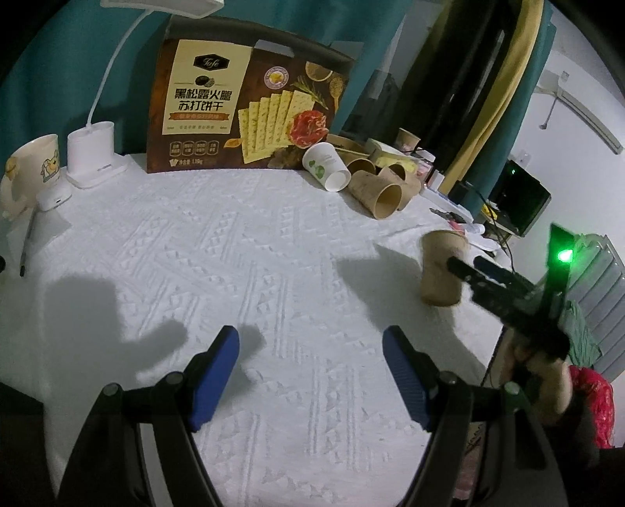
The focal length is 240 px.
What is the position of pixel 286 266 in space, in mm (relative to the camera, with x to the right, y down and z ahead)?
(-25, 1, 261)

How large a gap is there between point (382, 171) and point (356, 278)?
275 mm

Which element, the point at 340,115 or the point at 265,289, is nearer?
the point at 265,289

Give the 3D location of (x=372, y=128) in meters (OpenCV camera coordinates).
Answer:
(0.363, -0.798, 1.204)

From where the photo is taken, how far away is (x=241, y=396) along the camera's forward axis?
151 mm

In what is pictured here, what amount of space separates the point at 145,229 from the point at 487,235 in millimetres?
1603

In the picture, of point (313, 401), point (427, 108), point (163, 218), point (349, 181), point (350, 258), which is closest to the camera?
point (313, 401)

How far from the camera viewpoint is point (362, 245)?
13.47 inches

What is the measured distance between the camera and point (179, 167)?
0.324m

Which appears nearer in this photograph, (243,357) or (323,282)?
(243,357)

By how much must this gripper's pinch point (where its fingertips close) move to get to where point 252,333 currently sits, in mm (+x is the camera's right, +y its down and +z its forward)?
(-48, 22, 61)

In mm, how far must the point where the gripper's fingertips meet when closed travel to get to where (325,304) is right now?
113

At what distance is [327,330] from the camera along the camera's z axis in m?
0.220

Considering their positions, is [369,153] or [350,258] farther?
[369,153]

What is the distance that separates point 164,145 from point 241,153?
0.135 m

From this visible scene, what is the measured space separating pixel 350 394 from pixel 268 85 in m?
0.419

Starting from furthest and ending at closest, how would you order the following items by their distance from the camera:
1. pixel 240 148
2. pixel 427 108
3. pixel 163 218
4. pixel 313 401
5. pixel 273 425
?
pixel 427 108
pixel 240 148
pixel 163 218
pixel 313 401
pixel 273 425

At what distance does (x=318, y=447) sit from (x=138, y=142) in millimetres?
534

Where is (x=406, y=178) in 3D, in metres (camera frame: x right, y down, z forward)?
(0.224, -0.202, 0.500)

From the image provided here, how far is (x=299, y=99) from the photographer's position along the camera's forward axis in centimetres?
33.9

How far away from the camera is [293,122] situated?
372 mm

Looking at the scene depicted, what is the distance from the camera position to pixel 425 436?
0.163m

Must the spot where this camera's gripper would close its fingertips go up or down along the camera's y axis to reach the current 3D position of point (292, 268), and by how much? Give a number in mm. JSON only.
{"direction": "up", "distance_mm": 31}

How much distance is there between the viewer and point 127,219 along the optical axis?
0.221 meters

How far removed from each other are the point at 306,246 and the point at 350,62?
0.364m

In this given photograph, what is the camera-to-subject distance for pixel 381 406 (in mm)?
177

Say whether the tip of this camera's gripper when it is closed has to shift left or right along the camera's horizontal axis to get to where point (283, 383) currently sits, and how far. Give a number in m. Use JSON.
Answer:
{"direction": "left", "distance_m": 0.020}
